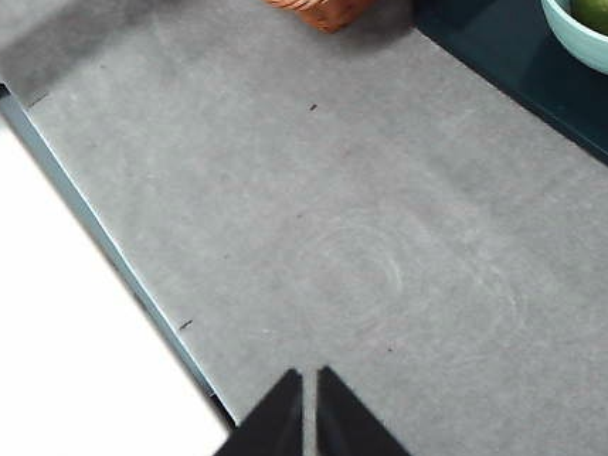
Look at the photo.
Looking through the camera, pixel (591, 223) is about 33.4 cm away.
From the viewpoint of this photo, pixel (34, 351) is 38.2 cm away.
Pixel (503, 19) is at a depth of 39.9 cm.
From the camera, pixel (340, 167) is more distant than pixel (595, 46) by 6.4 cm.
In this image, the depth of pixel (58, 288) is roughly 39.8 cm.
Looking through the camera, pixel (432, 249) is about 34.9 cm away.
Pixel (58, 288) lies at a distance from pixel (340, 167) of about 19.0 cm.
